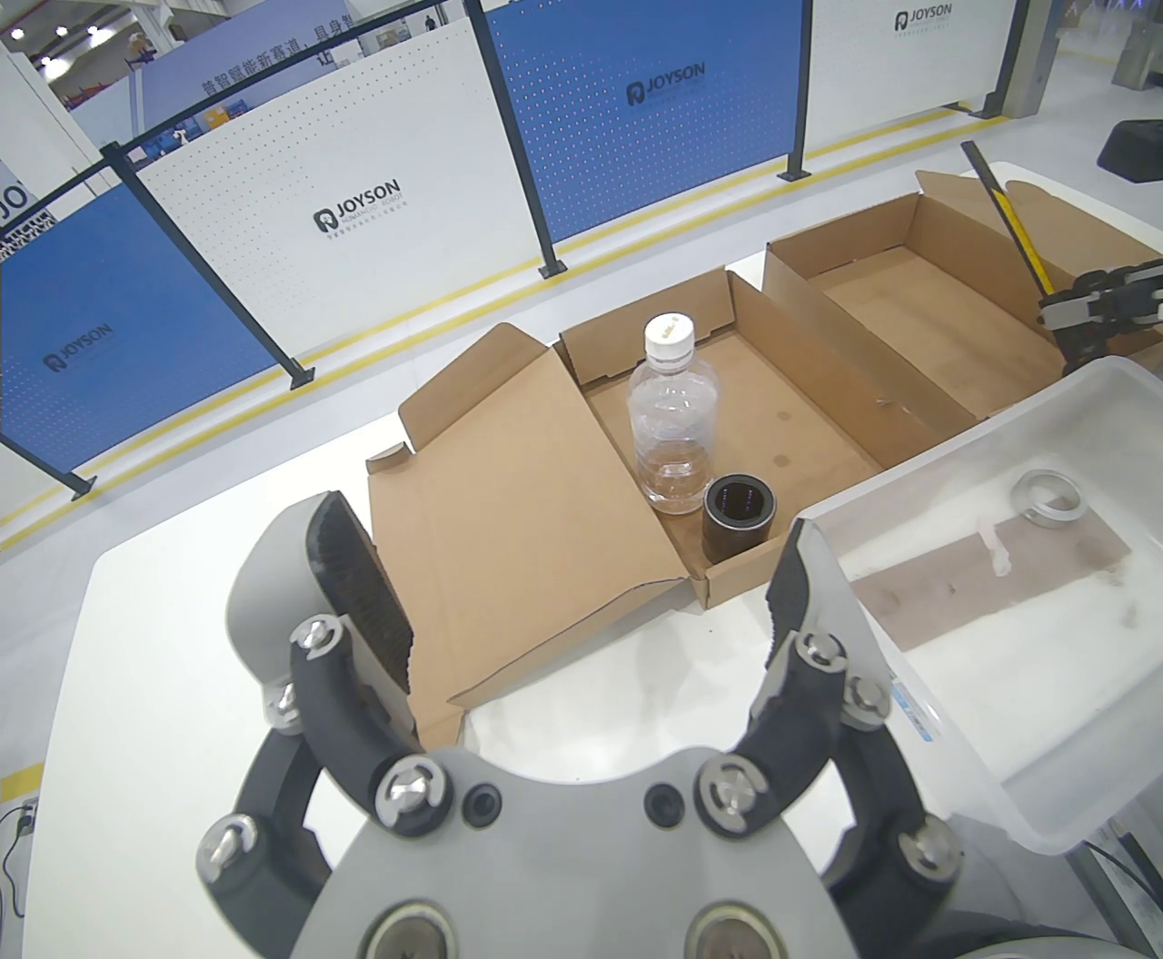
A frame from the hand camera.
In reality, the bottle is 61 mm wide.
